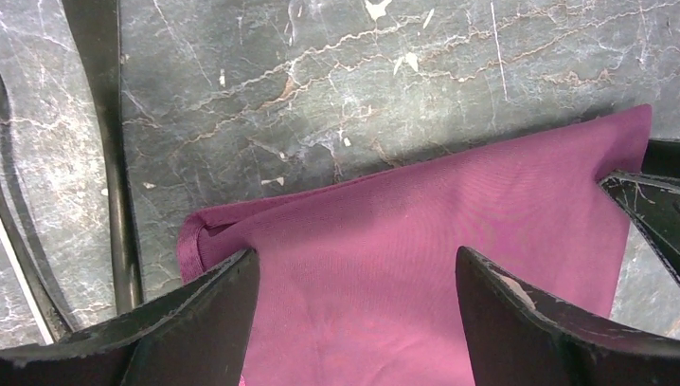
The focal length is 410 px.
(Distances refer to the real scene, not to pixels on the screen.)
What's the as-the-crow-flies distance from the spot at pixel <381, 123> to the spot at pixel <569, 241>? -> 0.148 m.
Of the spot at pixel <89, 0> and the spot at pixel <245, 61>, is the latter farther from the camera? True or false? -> True.
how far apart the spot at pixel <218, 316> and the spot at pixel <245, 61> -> 0.088 m.
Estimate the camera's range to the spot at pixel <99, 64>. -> 0.132 m.
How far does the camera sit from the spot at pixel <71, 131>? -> 0.135 m.
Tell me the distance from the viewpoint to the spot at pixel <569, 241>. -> 0.237 m.
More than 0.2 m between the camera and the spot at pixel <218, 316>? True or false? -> False.
